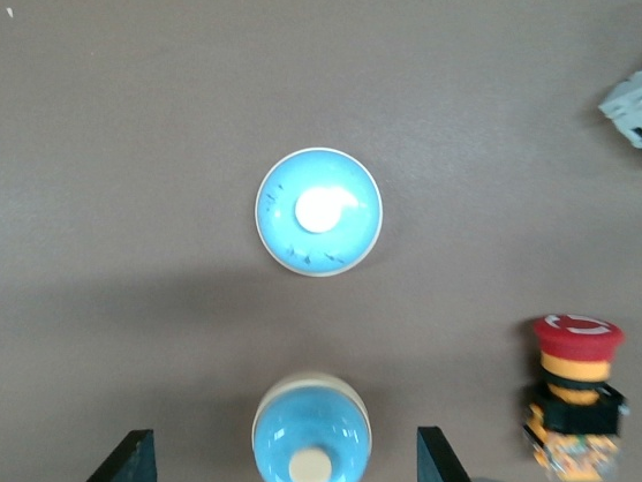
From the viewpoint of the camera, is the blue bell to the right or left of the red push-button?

left

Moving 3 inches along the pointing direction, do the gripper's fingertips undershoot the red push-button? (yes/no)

no

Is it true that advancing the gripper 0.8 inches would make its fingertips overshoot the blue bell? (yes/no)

no

